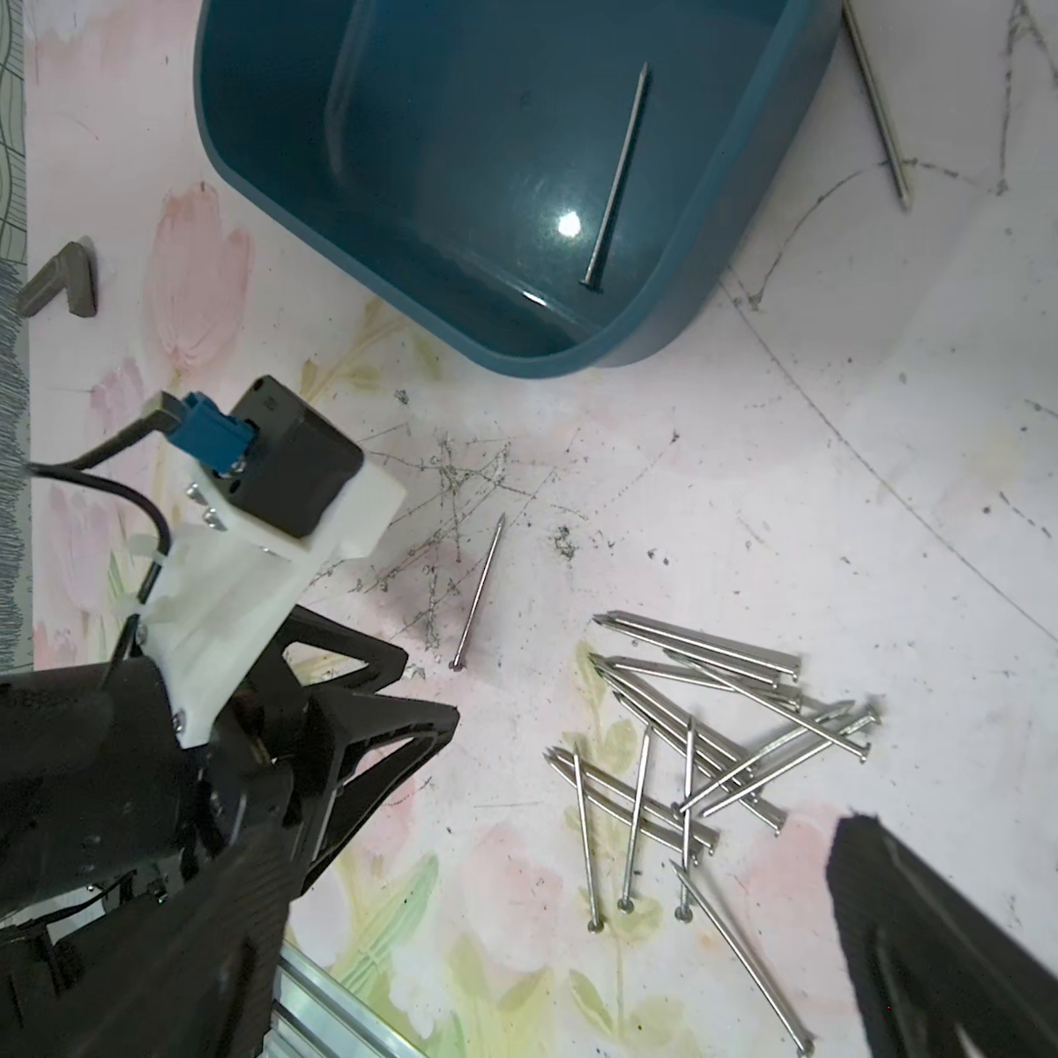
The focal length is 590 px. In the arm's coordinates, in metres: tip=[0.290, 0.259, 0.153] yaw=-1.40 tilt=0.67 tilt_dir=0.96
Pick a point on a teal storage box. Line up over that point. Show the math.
Teal storage box: at (448, 137)
Where the gripper would land: (744, 665)
Offset right in the image ≈ -0.128 m
Offset up in the image ≈ 0.206 m
Image right, in the arm's axes = (cos(yaw), sin(yaw)) = (cos(-1.40), sin(-1.40)) = (0.170, -0.985)
Image up, in the arm's axes = (-sin(yaw), cos(yaw)) = (0.985, 0.170)
Move = offset right * image right + offset up * image up = -0.128 * (0.170, -0.985) + 0.206 * (0.985, 0.170) = (0.181, 0.161) m
Goal = tip + move = (0.290, 0.259) + (0.181, 0.161) = (0.471, 0.420) m
Length of the move = sqrt(0.181^2 + 0.161^2) = 0.242 m
Lined up to begin with (within 0.02 m)? 0.242 >= 0.02, so no
